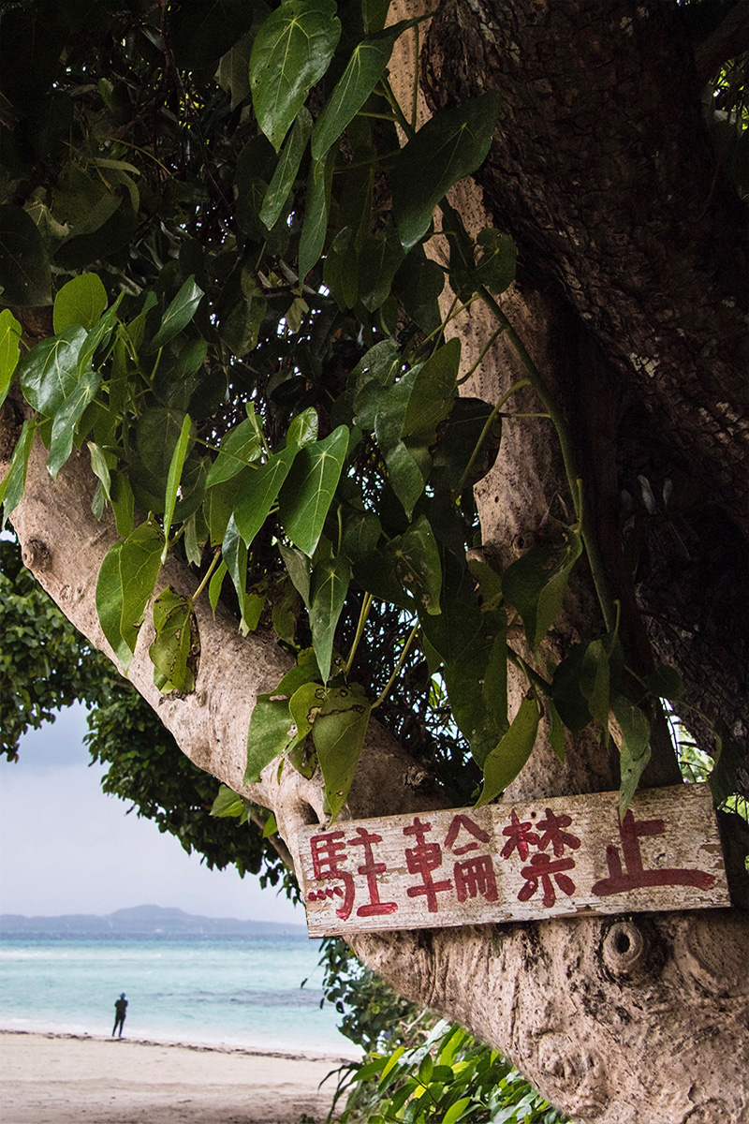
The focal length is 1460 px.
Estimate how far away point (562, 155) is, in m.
1.53
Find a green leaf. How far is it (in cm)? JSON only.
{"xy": [473, 670], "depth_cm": 148.5}
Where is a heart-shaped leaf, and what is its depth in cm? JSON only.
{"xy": [440, 161], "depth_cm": 131.2}
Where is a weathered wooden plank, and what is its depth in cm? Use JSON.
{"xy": [516, 862], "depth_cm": 168.7}
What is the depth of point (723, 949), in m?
1.60
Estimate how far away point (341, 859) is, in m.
1.77
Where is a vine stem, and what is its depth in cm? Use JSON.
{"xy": [565, 456], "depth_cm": 156.3}
